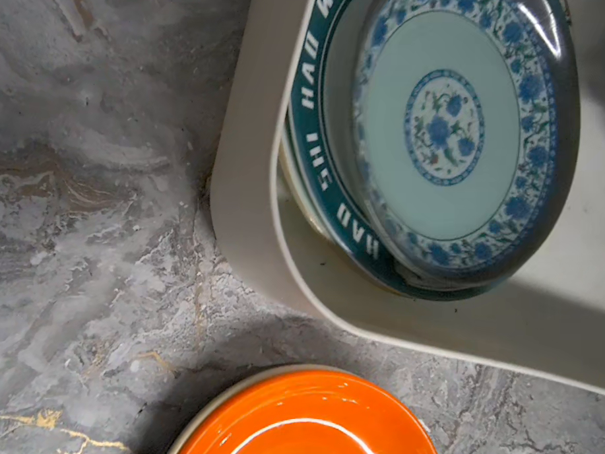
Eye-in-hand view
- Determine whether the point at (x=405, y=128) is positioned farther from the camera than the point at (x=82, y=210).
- Yes
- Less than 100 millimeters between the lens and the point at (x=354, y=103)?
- No
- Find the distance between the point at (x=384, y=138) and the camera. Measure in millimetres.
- In this image, the depth of the point at (x=384, y=138) is roughly 241 millimeters.
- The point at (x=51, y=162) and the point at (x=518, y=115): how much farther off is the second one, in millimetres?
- From the camera, the point at (x=518, y=115) is more distant than the point at (x=51, y=162) by 120 millimeters.
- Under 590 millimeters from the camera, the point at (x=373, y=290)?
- Yes
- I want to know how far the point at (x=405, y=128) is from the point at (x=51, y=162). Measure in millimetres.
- The point at (x=51, y=162) lies at a distance from the point at (x=405, y=128) of about 171 millimeters.
